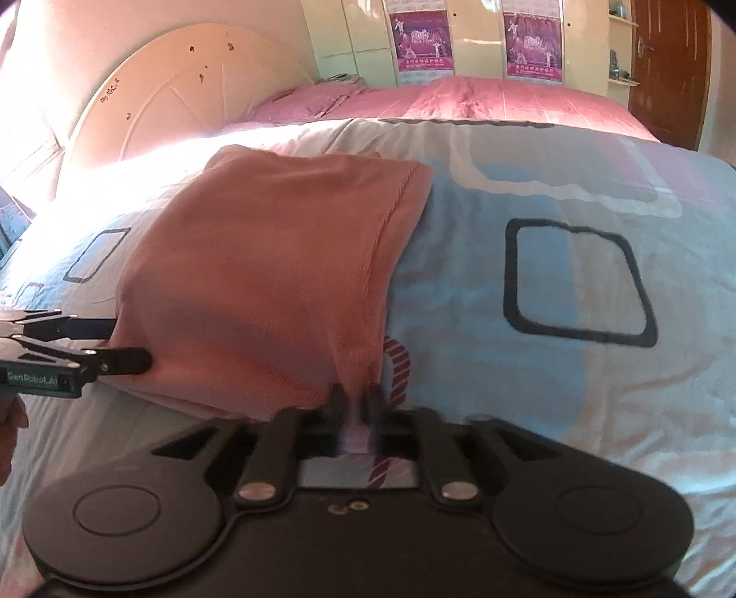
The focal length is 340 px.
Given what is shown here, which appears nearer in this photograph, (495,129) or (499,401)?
(499,401)

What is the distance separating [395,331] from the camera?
20.3 centimetres

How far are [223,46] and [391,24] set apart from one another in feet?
3.75

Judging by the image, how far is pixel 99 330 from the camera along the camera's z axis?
0.23 metres

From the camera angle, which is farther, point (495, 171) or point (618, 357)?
point (495, 171)

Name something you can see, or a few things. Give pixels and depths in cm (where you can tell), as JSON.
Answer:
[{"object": "pink ribbed garment", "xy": [272, 281]}, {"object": "pink quilt", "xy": [506, 104], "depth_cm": 101.5}, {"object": "patterned bedspread", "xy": [575, 377], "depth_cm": 16.7}, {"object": "headboard", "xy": [152, 106], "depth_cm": 95.5}]

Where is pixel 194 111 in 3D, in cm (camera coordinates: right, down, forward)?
(-73.6, -89.1, 115.9)

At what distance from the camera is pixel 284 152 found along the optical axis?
43.2 centimetres

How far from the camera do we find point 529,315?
199 mm

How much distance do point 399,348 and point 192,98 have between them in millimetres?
1542

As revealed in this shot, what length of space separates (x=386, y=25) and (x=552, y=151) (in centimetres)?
215.6

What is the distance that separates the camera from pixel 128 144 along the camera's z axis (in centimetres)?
91.9

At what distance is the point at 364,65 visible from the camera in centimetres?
191.6

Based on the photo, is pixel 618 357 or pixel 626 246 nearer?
pixel 618 357

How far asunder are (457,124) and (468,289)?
0.29 meters

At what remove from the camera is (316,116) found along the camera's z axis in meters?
1.34

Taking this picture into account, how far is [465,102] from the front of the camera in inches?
40.97

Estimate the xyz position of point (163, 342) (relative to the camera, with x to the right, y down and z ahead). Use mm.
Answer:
(-117, 15, 175)
